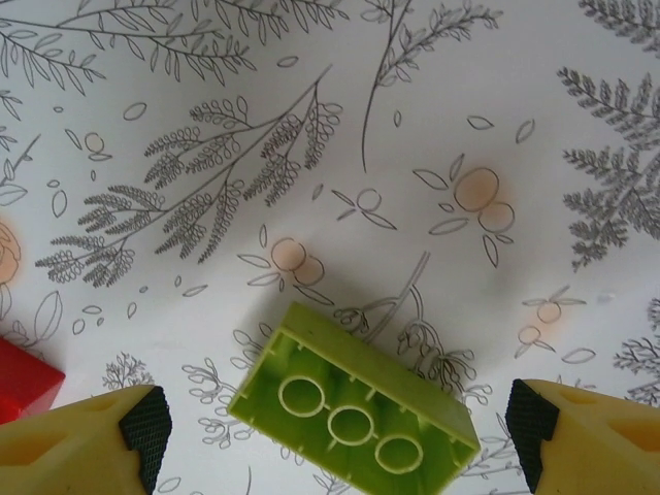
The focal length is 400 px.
Prompt: Work out how far the overturned lime lego seen at x=356, y=407 is from the camera's viewpoint.
Response: It's about 4.3 inches away.

Prompt: Which is the closer of the two, pixel x=205, y=340 or pixel x=350, y=356?
Response: Closer: pixel x=350, y=356

Prompt: How far off is the tabletop seen at x=310, y=124 from whoever took this picture?
Response: Looks like 4.4 inches.

Prompt: Tell me the distance from the camera to pixel x=538, y=422.
Response: It's 3.2 inches away.

Prompt: Give me the depth of pixel x=407, y=323.
Response: About 4.9 inches from the camera.

Prompt: Where along the depth axis is pixel x=491, y=202, counting from the camera?
Response: Close to 4.5 inches.

Prompt: camera to pixel x=589, y=446 distance pls
Response: I'd say 2.6 inches.

Prompt: Compute the depth of pixel x=572, y=266 in camera coordinates.
Response: Looks like 4.5 inches.

